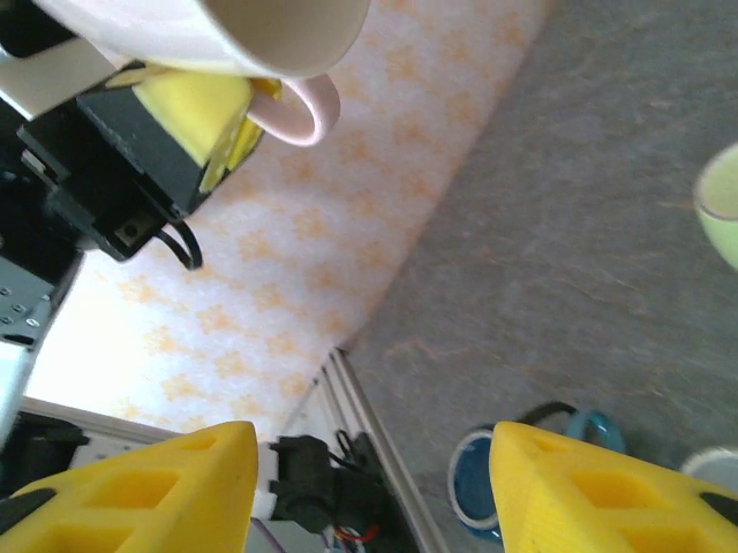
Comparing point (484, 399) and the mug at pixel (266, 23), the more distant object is point (484, 399).
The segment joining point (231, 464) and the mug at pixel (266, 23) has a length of 5 in.
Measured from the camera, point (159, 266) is 27 in away.
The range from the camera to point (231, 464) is 3 in.
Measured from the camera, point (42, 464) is 16 in away.
